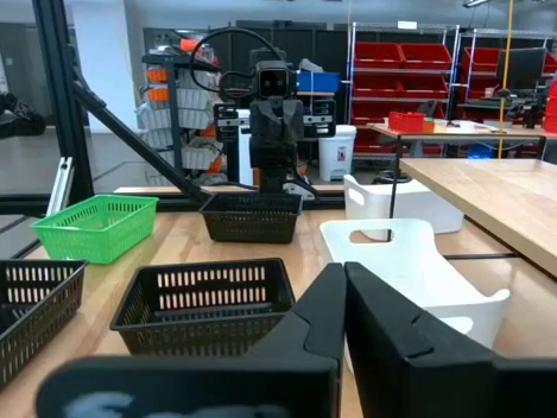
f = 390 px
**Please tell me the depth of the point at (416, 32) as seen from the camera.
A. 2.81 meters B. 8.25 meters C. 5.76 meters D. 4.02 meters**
D. 4.02 meters

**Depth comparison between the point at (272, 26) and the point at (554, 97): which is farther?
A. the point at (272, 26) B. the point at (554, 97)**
A. the point at (272, 26)

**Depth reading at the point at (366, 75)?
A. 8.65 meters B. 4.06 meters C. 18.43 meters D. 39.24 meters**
B. 4.06 meters

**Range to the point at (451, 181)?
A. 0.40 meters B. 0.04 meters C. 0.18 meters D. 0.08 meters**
A. 0.40 meters

